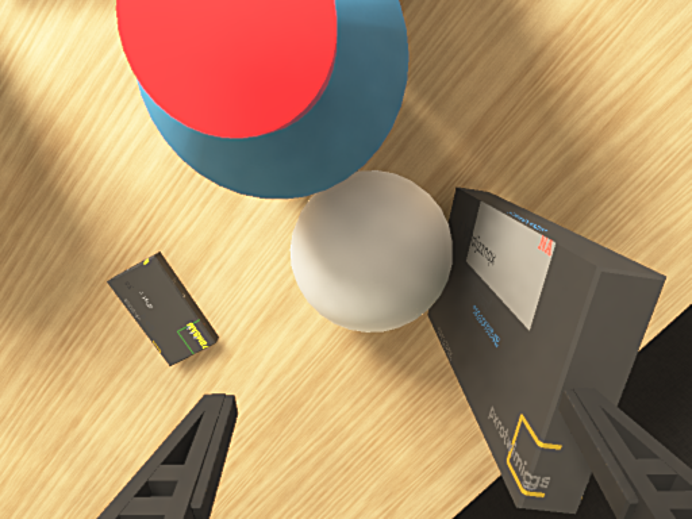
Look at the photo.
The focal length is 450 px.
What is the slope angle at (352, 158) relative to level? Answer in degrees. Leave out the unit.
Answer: 57
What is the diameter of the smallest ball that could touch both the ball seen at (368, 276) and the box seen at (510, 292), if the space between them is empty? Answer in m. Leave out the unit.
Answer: 0.005
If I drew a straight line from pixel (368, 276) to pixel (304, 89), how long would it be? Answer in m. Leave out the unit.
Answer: 0.098
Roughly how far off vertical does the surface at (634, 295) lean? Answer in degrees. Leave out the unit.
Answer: 90
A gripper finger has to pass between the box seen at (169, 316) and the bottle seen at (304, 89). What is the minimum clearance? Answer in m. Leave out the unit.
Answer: 0.071
